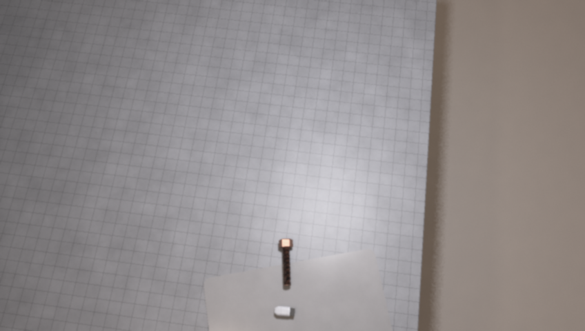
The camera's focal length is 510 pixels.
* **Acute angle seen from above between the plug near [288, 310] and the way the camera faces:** 82°
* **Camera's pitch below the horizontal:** 73°
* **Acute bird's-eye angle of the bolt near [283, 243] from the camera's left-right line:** 88°
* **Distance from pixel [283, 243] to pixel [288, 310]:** 5.1 inches
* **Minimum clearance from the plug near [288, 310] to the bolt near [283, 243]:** 1.6 inches
